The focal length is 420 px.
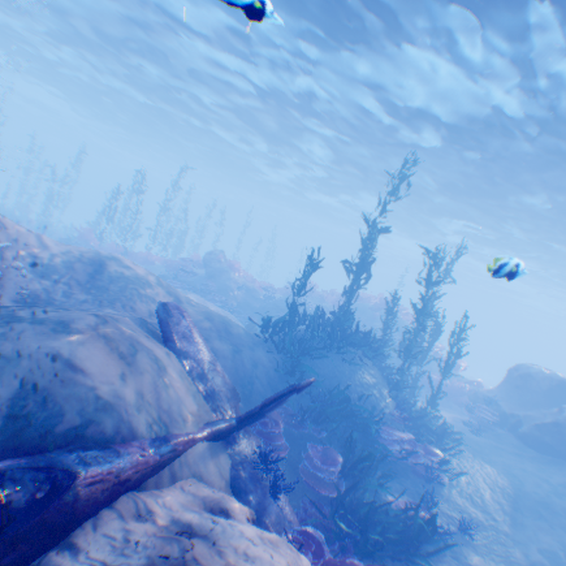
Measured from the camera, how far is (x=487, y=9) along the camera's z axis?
11961mm

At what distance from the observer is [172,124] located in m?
38.7

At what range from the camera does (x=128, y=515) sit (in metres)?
4.74

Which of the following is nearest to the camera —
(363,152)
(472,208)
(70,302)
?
(70,302)

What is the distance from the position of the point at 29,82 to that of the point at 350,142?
36289 mm

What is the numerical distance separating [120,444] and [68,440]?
567mm

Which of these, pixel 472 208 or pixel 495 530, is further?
pixel 472 208

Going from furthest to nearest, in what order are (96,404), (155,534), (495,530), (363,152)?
(363,152), (495,530), (96,404), (155,534)

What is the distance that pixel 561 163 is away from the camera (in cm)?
1835

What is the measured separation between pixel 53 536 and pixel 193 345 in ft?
13.4

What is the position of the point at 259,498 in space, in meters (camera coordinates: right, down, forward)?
(-0.37, 3.59, 6.69)

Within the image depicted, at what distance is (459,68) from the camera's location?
14917 mm

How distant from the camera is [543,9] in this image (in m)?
11.2

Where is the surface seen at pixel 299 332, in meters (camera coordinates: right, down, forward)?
(0.61, 1.68, 13.66)

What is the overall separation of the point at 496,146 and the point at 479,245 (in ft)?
71.1

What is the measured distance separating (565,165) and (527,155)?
168 centimetres

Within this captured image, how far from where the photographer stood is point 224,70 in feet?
75.9

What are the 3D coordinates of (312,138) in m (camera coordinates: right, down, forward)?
(2.09, -9.38, 28.01)

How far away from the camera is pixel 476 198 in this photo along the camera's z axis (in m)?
26.9

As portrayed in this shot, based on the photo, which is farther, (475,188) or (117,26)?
(475,188)

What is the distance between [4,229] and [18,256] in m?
0.74

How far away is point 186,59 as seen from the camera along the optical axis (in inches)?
930

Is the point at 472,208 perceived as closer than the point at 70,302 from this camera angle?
No
